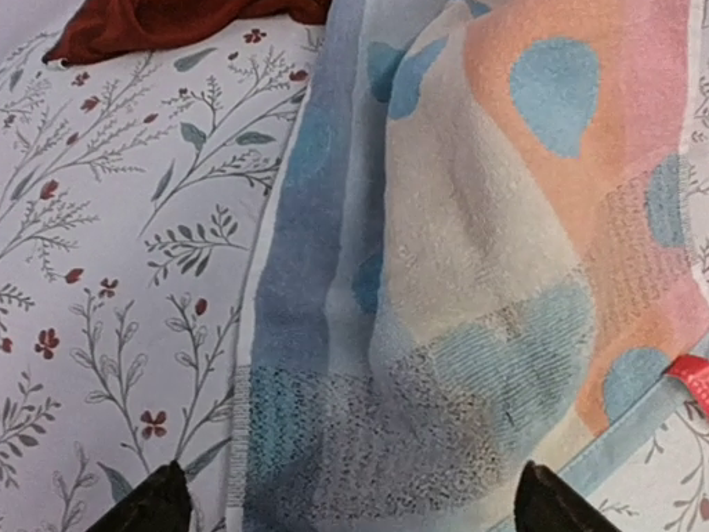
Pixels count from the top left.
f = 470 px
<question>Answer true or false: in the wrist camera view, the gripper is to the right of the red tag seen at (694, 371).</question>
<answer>False</answer>
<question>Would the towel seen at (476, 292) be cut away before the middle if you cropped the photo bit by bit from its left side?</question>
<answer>No</answer>
